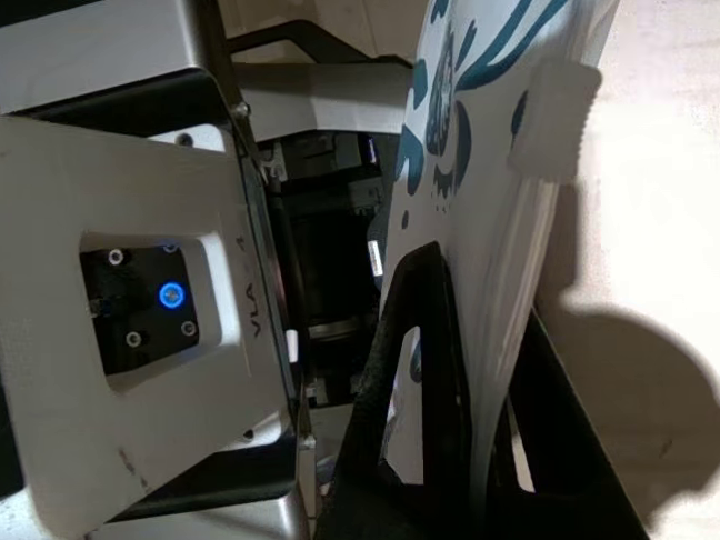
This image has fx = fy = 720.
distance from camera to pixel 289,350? 18 inches from the camera.
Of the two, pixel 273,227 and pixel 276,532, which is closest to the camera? Pixel 276,532 is nearer the lens.
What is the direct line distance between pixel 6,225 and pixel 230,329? Close to 7 inches.
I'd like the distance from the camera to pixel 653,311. Its depth is about 11 inches.
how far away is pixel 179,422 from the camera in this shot 12 inches from the camera.
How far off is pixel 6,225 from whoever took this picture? Approximately 9 inches.
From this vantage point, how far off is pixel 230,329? Approximately 16 inches.
